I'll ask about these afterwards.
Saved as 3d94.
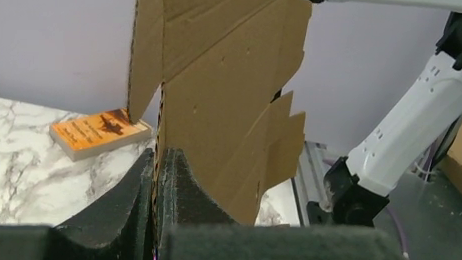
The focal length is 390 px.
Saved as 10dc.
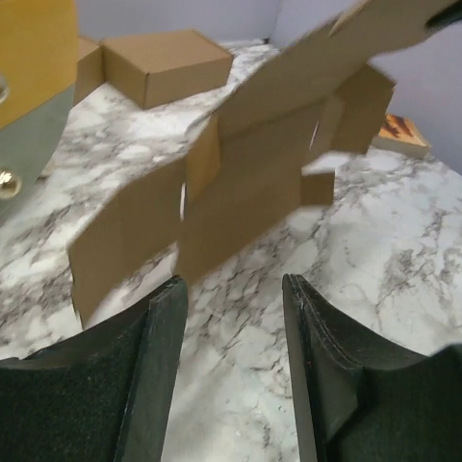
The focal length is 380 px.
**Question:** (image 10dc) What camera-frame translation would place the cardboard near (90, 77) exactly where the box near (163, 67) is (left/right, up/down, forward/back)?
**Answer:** 3.5 in to the right, 0.8 in up, 0.7 in forward

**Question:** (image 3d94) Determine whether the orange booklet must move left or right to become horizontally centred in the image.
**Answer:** right

